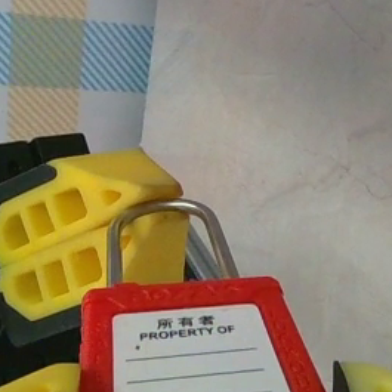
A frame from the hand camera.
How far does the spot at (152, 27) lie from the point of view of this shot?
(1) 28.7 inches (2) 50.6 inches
1
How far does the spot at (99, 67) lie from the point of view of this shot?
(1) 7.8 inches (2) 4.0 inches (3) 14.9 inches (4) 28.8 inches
4
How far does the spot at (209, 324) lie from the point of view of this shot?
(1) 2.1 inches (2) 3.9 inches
2
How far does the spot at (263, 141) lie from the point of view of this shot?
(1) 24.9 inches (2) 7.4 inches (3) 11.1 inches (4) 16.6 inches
4
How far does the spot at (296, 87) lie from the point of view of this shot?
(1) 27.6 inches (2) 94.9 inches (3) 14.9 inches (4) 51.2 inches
3
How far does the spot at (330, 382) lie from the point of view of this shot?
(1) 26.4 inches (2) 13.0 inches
2
